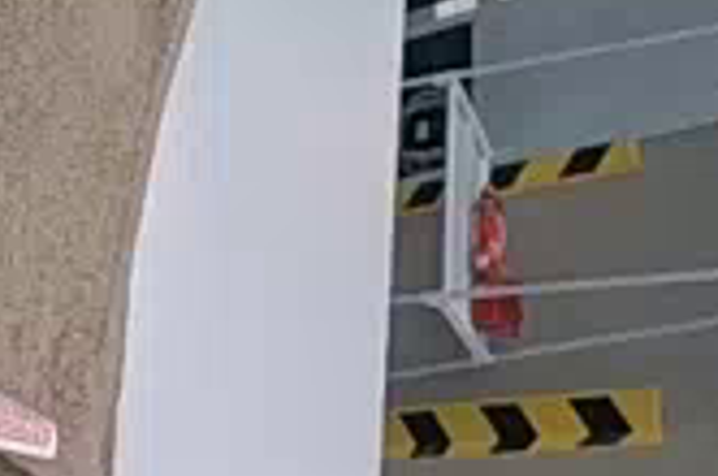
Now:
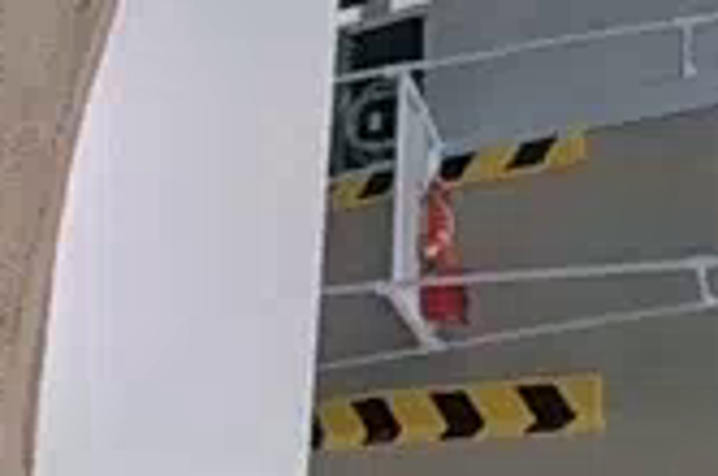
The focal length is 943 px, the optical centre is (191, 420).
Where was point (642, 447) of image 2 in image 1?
[701, 461]
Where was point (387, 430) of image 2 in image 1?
[436, 443]
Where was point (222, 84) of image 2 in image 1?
[293, 89]
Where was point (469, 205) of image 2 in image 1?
[518, 215]
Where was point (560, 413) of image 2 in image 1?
[615, 426]
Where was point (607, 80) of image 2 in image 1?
[663, 85]
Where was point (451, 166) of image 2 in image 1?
[502, 175]
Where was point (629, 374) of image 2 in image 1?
[688, 386]
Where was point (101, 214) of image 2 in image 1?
[177, 223]
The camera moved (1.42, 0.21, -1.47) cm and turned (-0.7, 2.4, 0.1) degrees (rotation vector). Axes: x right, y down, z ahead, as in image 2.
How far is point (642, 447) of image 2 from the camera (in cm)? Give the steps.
Same point in image 1: (701, 461)
Lens distortion: small
With the camera's turn undone = (701, 461) rotated by (0.7, -2.4, -0.1) degrees = (651, 448)
Disparity in x = 651 - 642 = 9 px, too small to triangulate
Depth ≈ 209.5 cm
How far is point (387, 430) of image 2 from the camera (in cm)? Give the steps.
Same point in image 1: (436, 443)
Lens distortion: small
With the camera's turn undone = (436, 443) rotated by (0.7, -2.4, -0.1) degrees = (394, 431)
Disparity in x = 394 - 387 = 7 px, too small to triangulate
Depth ≈ 218.4 cm
